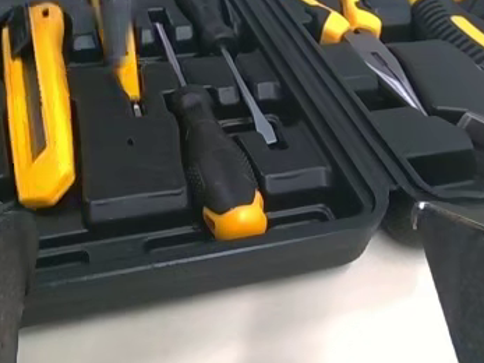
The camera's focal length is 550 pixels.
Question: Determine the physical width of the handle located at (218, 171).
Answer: Close to 22 millimetres.

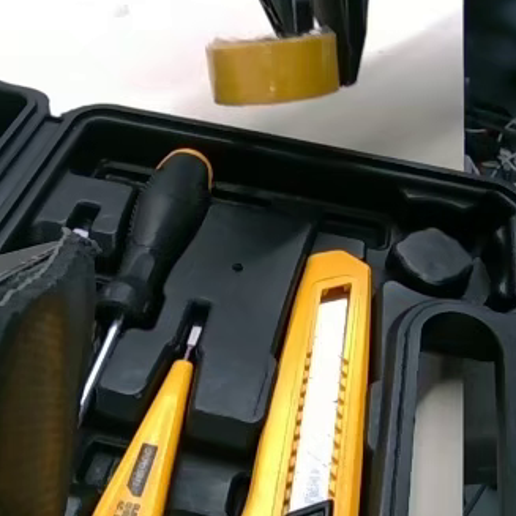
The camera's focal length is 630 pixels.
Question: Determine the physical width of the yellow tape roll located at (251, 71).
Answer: Close to 20 millimetres.

